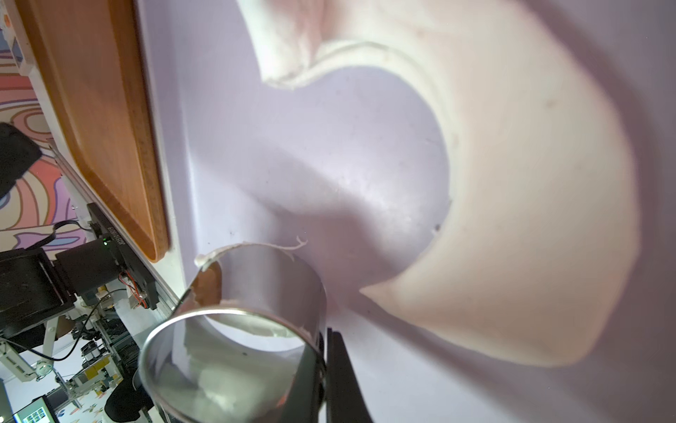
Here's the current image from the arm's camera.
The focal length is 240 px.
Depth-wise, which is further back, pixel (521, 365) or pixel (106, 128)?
pixel (106, 128)
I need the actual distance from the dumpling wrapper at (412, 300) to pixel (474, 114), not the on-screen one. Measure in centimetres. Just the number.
6.5
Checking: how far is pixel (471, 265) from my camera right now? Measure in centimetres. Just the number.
7.3
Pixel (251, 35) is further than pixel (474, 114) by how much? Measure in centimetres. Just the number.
3.2
